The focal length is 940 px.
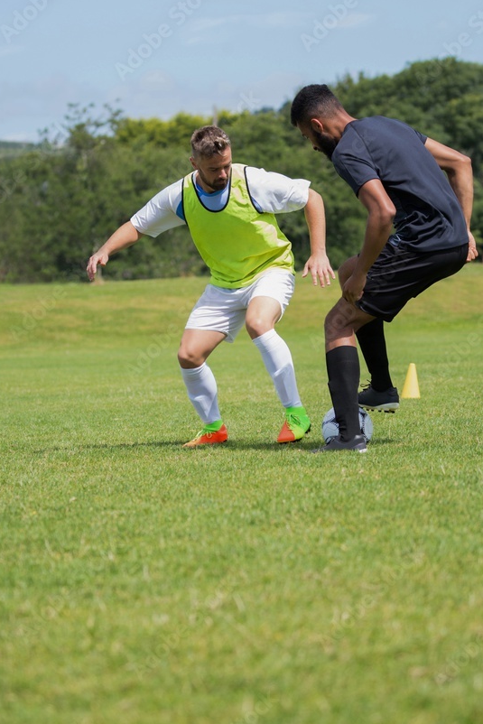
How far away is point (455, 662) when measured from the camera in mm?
2800

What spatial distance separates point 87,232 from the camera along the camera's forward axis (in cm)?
6262

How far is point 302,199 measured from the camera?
7.14 meters

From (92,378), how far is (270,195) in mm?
10727

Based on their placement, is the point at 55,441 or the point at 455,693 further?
the point at 55,441

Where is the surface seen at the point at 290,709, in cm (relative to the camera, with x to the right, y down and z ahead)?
(13, 94, 256)

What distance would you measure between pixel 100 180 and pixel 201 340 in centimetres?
5796

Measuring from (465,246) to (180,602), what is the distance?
13.5 ft

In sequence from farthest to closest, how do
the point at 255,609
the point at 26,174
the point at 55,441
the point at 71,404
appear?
the point at 26,174 > the point at 71,404 > the point at 55,441 > the point at 255,609

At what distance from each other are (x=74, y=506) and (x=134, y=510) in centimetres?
41

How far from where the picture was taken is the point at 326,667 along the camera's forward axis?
279 cm

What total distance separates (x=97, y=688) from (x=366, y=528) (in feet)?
6.25

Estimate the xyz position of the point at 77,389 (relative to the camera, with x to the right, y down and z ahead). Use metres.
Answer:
(-2.62, 0.44, 15.00)

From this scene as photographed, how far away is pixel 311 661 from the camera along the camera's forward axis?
2.84 meters

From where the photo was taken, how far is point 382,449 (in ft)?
22.5

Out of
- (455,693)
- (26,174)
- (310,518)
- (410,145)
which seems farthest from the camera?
(26,174)

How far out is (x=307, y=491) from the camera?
525 centimetres

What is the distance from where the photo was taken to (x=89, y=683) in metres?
2.78

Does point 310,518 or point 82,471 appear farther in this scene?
point 82,471

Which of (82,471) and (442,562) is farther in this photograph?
(82,471)

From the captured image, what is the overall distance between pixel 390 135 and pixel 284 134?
74.2 meters

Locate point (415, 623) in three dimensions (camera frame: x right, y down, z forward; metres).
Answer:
(0.58, 0.86, 3.11)

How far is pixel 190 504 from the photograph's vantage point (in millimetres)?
5068
